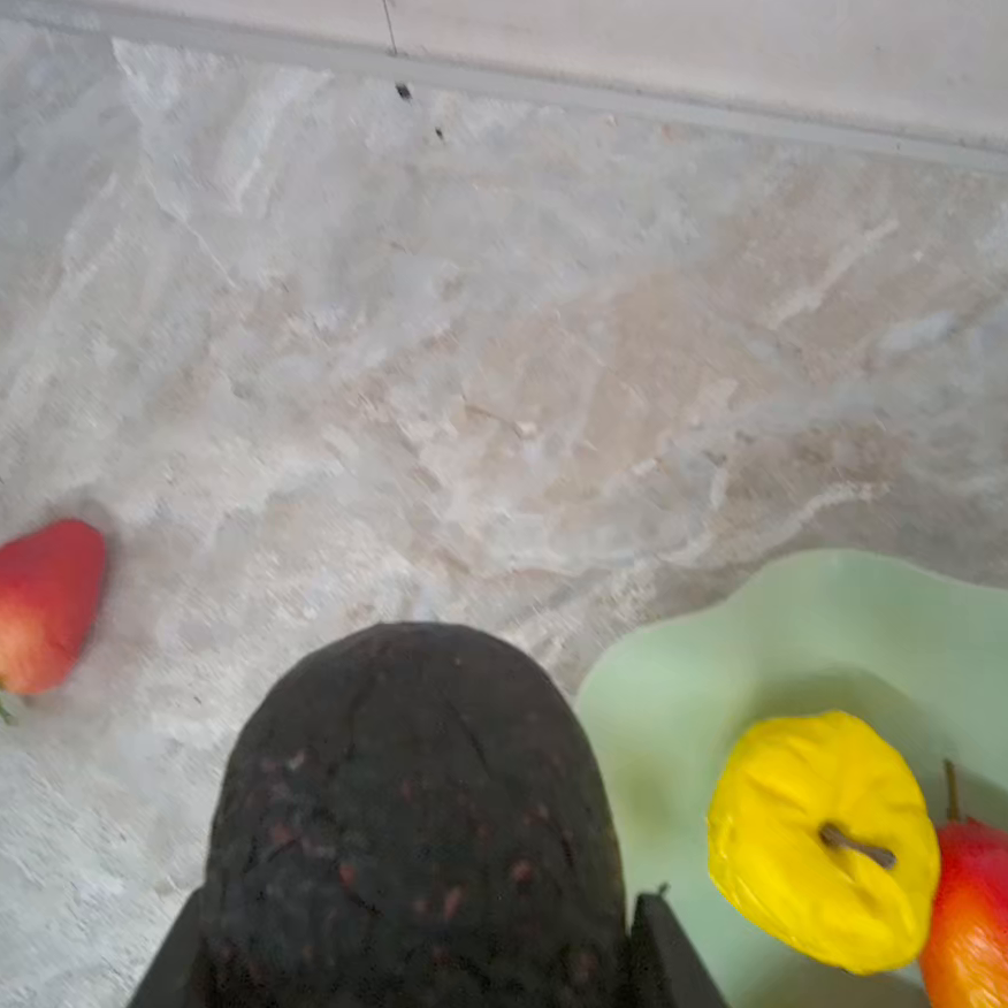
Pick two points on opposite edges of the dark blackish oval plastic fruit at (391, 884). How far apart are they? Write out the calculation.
Real size ≈ 4.4 cm
Edges: (204, 893), (620, 875)
Size in pixels = √((620 - 204)² + (893 - 875)²) = 416 px
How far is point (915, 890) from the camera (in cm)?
22.0
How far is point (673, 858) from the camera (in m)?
0.275
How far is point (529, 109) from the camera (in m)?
0.404
